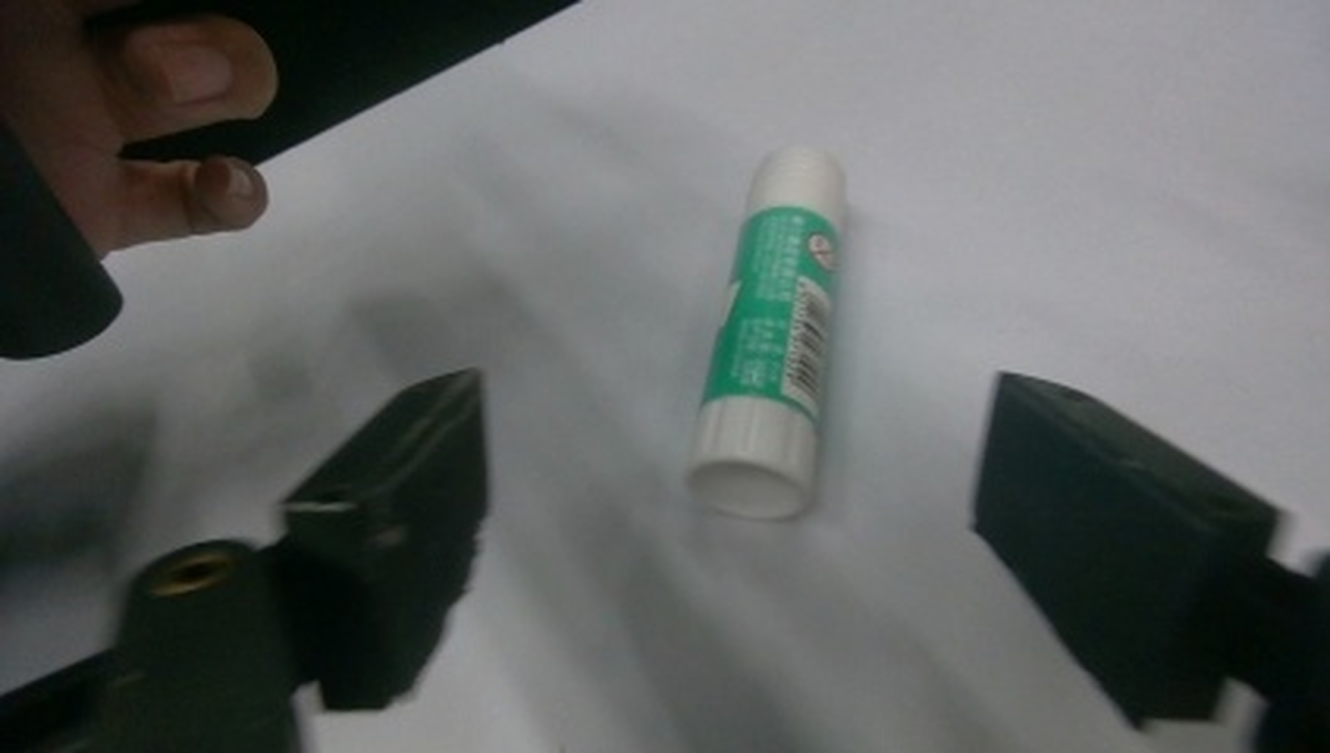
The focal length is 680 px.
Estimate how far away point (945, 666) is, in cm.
12.1
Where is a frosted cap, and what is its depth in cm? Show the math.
Pixel: (801, 177)
Edges: (756, 175), (845, 193)
Size in the image = sqrt((845 - 756)^2 + (193 - 175)^2) = 91 px
Actual size ≈ 2.3 cm
Distance from the camera = focal length * actual size / size in the image = 680 * 2.3 / 91 = 17.2 cm
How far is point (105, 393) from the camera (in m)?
0.213
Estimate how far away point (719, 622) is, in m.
0.133
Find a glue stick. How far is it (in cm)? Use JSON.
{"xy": [754, 443], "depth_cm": 12.9}
